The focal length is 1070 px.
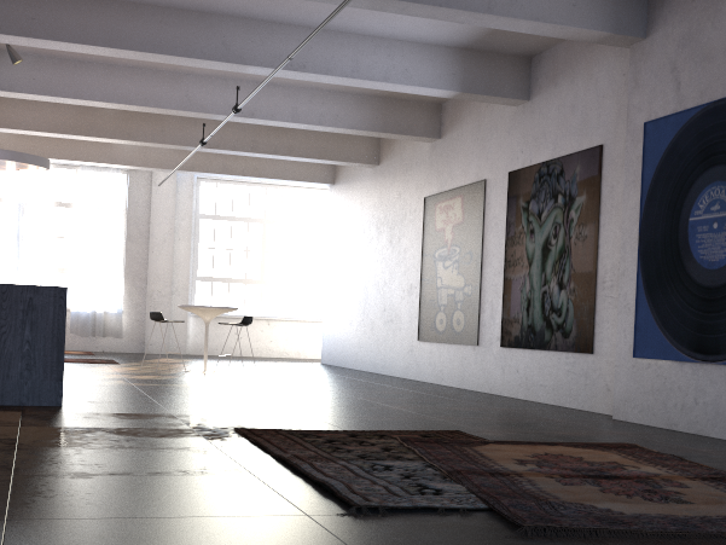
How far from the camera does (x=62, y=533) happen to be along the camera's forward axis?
3.63m

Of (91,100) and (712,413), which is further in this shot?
(91,100)

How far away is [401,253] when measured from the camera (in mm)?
16674

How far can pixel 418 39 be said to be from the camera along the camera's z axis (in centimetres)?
1204

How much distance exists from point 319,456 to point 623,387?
4565mm

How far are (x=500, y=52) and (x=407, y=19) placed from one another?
1552mm

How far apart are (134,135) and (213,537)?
13956 millimetres

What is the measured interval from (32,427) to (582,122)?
666 centimetres

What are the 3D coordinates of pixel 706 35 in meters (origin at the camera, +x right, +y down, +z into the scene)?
(2.82, -1.94, 8.80)

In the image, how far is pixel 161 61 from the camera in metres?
11.6

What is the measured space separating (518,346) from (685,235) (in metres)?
3.80

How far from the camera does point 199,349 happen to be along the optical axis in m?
22.9

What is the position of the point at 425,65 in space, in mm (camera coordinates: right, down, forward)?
(709, -2316, 12167)

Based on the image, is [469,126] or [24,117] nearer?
[469,126]

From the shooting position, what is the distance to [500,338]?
1283 cm

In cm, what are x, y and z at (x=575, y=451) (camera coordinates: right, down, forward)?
(132, 111, 655)

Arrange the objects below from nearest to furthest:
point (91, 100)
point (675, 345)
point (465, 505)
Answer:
1. point (465, 505)
2. point (675, 345)
3. point (91, 100)

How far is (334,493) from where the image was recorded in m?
4.59

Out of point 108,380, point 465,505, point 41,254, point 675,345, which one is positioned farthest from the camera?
point 41,254

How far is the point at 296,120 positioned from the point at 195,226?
8798 mm

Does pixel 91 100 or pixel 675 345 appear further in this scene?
pixel 91 100

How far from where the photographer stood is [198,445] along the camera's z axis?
20.9 ft

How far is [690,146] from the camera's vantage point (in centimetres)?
888
